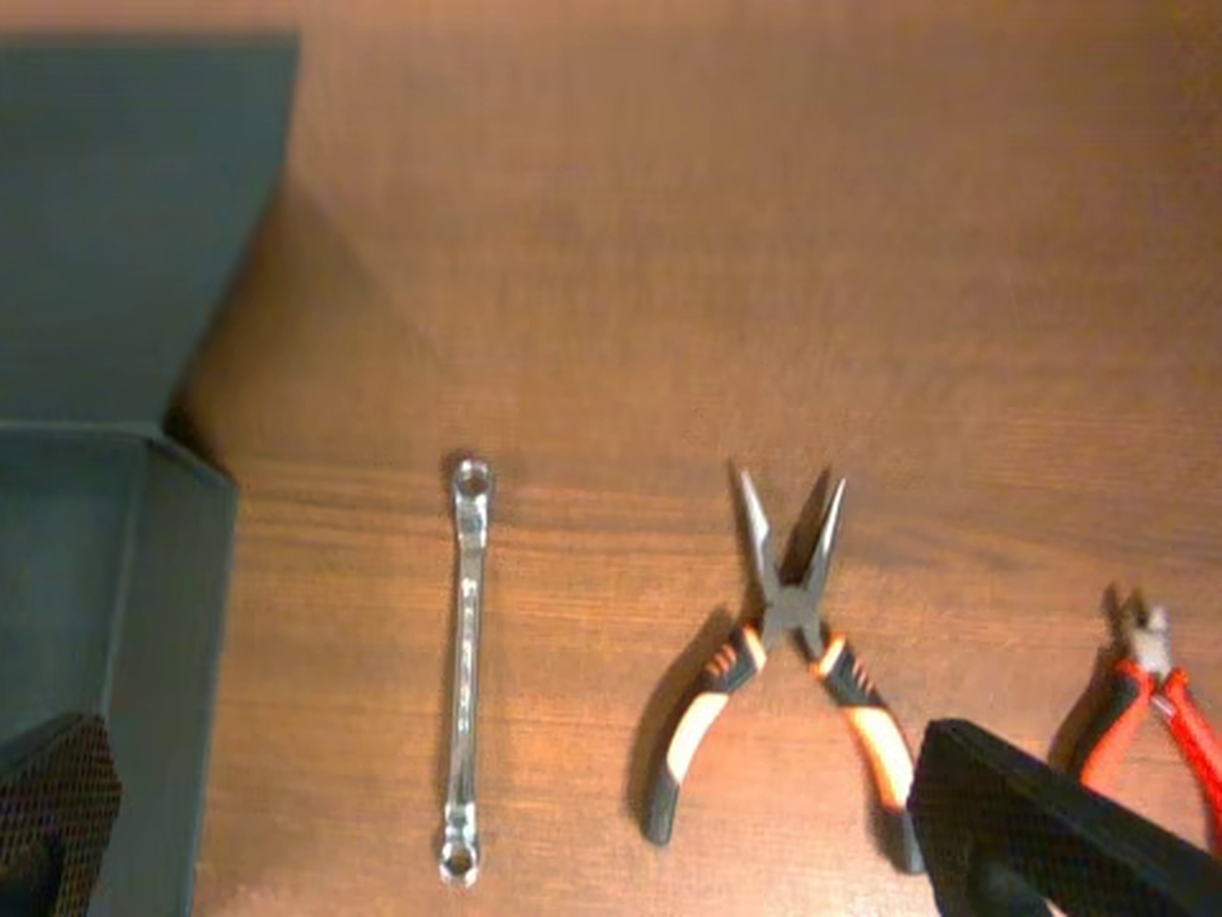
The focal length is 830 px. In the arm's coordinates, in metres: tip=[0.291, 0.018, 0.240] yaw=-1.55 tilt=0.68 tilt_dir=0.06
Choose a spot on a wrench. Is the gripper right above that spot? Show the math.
Wrench: pixel (472, 475)
Where the gripper would land: (531, 692)
Gap right in the image ≈ -0.026 m
Gap up in the image ≈ 0.093 m
Image right, in the arm's axes = (cos(yaw), sin(yaw)) = (cos(-1.55), sin(-1.55)) = (0.021, -1.000)
Image up, in the arm's axes = (-sin(yaw), cos(yaw)) = (1.000, 0.021)
Move = gap right * image right + gap up * image up = -0.026 * (0.021, -1.000) + 0.093 * (1.000, 0.021) = (0.092, 0.028) m
Target = tip + move = (0.291, 0.018) + (0.092, 0.028) = (0.383, 0.046) m
Length of the move = sqrt(0.092^2 + 0.028^2) = 0.096 m
Lined up (within 0.02 m)? 0.096 >= 0.02, so no
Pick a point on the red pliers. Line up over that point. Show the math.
Red pliers: pixel (1149, 683)
Where the gripper would land: (531, 692)
Gap right in the image ≈ 0.245 m
Gap up in the image ≈ 0.006 m
Image right, in the arm's axes = (cos(yaw), sin(yaw)) = (cos(-1.55), sin(-1.55)) = (0.021, -1.000)
Image up, in the arm's axes = (-sin(yaw), cos(yaw)) = (1.000, 0.021)
Move = gap right * image right + gap up * image up = 0.245 * (0.021, -1.000) + 0.006 * (1.000, 0.021) = (0.011, -0.245) m
Target = tip + move = (0.291, 0.018) + (0.011, -0.245) = (0.302, -0.227) m
Length of the move = sqrt(0.011^2 + (-0.245)^2) = 0.245 m
Lined up already (within 0.02 m)? 0.245 >= 0.02, so no
